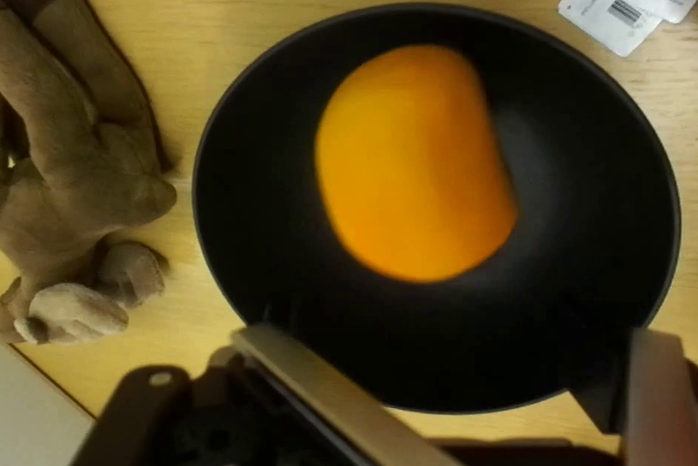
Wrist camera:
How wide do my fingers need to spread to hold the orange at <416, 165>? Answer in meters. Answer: Roughly 0.06 meters.
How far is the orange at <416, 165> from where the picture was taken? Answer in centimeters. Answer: The depth is 16 centimeters.
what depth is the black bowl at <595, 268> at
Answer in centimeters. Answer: About 21 centimeters from the camera.
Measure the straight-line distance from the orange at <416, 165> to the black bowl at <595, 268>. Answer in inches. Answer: I'd say 4 inches.
